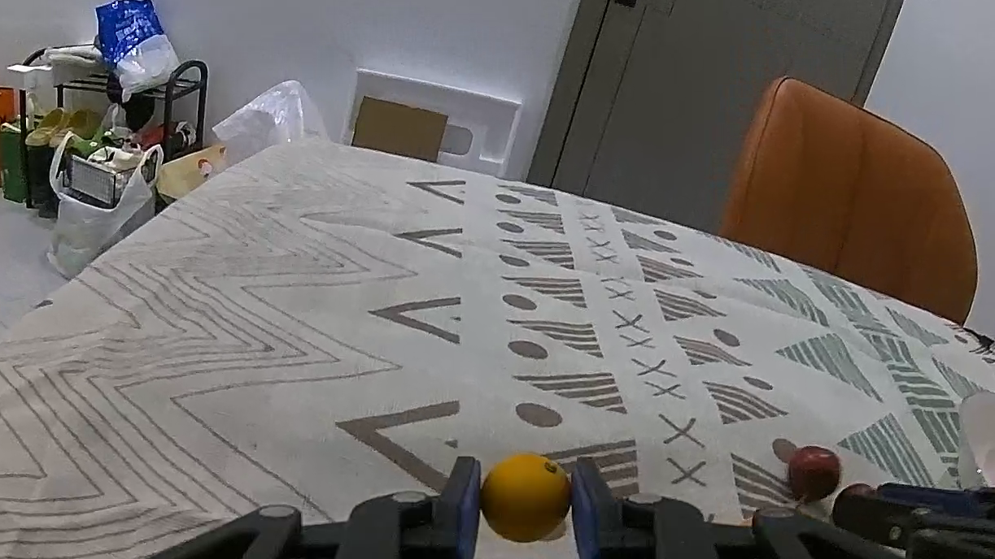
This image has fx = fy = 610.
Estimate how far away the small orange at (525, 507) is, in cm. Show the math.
Physical size ≈ 2.1 cm
Endpoints: (525, 452), (525, 543)
Size in the image = 543 - 452 = 91 px
Depth = focal length × physical size / size in the image = 610 × 2.1 / 91 = 14.1 cm
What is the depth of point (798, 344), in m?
0.36
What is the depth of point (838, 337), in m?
0.39
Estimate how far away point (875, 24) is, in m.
1.41
